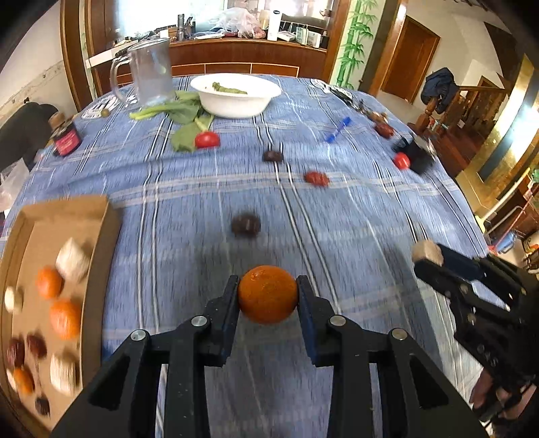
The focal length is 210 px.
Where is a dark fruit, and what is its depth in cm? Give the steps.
Pixel: (246, 225)
Edge pixels: (230, 225), (260, 225)
Apparent size = 260 - 230 = 30 px
True size ≈ 2.7 cm
Distance = focal length × true size / apparent size = 210 × 2.7 / 30 = 18.9 cm
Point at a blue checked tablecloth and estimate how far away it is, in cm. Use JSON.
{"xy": [337, 216], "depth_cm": 21.9}
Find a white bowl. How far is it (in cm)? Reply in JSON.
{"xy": [236, 101], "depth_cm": 26.2}
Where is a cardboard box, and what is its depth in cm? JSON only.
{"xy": [101, 236], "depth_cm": 13.7}
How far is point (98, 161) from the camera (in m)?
0.228
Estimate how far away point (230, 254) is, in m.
0.180
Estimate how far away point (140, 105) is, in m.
0.293
